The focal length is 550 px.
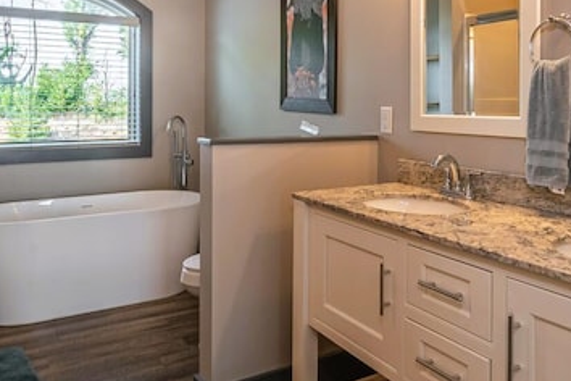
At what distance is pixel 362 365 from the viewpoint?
2.63m

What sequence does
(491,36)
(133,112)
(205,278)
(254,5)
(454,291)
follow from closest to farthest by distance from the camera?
(454,291)
(491,36)
(205,278)
(254,5)
(133,112)

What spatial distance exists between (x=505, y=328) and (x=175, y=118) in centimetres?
364

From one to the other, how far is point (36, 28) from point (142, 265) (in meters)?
1.87

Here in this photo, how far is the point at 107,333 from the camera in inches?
129

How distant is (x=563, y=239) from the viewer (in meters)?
1.36

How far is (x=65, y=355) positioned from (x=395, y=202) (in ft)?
6.23

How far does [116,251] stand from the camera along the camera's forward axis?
3.63 meters

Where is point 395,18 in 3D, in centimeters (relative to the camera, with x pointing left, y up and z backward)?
(-48, 76, -232)

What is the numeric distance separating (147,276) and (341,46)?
1.96m

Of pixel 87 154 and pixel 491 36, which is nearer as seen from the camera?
pixel 491 36

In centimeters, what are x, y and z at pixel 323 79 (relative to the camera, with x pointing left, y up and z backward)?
(-20, 59, -289)

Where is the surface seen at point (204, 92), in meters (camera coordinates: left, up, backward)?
(0.64, 0.80, -4.56)

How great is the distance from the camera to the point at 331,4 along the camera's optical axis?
9.00 feet

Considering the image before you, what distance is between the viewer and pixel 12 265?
3.41 metres

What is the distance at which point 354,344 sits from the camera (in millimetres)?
1829

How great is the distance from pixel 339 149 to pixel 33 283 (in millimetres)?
2057

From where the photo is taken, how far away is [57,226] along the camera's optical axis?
3475mm

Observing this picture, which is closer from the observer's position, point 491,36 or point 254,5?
point 491,36

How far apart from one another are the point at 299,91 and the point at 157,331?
153cm

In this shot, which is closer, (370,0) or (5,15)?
(370,0)

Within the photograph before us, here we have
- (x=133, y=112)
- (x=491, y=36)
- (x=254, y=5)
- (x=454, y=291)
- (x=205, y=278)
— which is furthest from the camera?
(x=133, y=112)

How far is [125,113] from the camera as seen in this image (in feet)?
14.5
